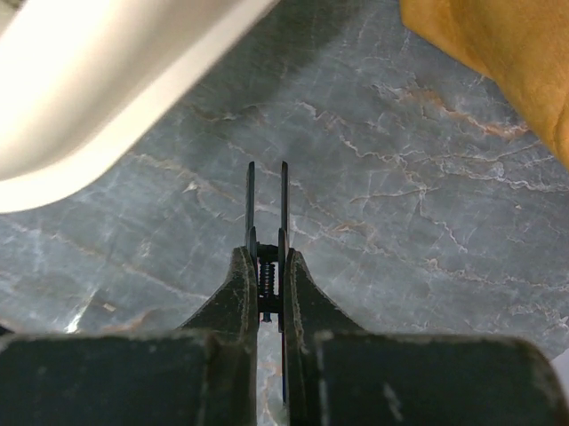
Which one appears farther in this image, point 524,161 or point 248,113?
point 524,161

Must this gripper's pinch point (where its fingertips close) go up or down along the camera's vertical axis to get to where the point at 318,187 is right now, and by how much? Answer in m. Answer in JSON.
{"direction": "up", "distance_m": 0.033}

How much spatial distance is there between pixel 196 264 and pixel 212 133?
83 millimetres

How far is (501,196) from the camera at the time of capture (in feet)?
0.796

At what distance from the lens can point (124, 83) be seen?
0.106 meters

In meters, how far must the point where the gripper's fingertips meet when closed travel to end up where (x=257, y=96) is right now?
0.097

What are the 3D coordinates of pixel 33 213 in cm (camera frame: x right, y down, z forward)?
(-14.3, 0.0, 21.5)

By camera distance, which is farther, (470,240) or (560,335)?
(560,335)

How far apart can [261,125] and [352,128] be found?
0.166 ft

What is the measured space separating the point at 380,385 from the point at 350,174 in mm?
200

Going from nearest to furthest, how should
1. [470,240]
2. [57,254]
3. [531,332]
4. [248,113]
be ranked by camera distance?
[248,113] < [57,254] < [470,240] < [531,332]

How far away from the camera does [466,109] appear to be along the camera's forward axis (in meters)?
0.218

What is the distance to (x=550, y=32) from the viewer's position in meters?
0.144

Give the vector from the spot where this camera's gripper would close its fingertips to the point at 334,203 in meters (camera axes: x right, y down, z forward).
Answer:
(0.035, -0.024, 0.083)

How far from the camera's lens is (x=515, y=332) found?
290 millimetres

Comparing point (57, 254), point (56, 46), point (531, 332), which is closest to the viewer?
point (56, 46)

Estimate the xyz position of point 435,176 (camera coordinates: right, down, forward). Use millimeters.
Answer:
(91, -22, 232)

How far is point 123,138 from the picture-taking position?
12.2 cm

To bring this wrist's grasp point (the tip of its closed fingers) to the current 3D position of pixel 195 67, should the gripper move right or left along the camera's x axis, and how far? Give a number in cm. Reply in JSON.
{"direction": "left", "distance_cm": 2.3}

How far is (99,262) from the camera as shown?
230 mm

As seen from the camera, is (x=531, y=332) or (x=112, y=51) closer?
(x=112, y=51)

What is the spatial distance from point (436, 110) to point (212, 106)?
0.408 ft

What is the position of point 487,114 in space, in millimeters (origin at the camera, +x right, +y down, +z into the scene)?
(117, -57, 220)

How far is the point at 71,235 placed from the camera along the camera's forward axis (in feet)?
0.728

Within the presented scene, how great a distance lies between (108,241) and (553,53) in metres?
0.237

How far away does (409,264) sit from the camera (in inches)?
10.05

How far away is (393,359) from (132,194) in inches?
8.19
